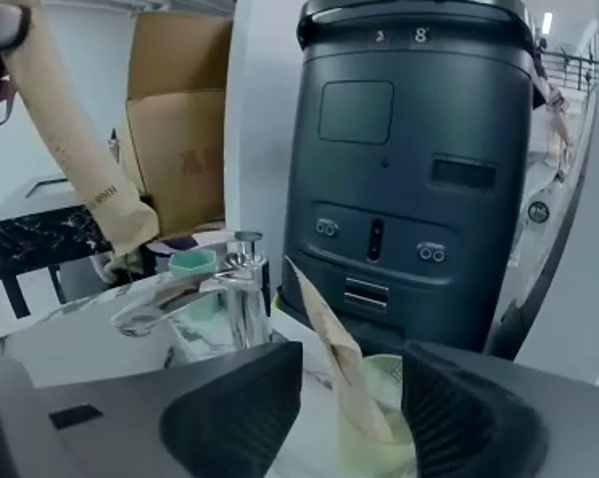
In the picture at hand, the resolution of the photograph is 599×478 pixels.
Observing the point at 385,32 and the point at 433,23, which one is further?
the point at 385,32

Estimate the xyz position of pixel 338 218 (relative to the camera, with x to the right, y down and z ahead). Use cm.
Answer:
(8.7, -4.7, 53.9)

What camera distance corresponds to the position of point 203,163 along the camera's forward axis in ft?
2.786

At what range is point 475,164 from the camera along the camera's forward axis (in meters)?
0.353

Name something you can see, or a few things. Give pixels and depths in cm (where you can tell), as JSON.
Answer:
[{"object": "paper-wrapped toothbrush", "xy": [324, 338]}, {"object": "dark bin", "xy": [414, 169], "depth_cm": 41.4}]

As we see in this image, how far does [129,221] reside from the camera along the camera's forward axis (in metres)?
0.703

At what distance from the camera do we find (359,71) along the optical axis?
418 millimetres

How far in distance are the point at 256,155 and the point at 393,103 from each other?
1.504 ft

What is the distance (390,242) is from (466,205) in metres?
0.172

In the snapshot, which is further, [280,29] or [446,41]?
[280,29]

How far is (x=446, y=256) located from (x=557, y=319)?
23.6 cm

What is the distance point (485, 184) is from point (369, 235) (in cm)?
25.9

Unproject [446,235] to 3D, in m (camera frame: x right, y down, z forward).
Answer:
(0.285, -0.003, 0.415)

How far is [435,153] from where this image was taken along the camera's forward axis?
1.259ft

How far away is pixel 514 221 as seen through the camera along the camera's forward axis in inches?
14.92

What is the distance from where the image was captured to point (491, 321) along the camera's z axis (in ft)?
1.519

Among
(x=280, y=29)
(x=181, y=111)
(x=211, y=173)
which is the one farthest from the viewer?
(x=211, y=173)

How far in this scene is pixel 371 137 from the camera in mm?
445
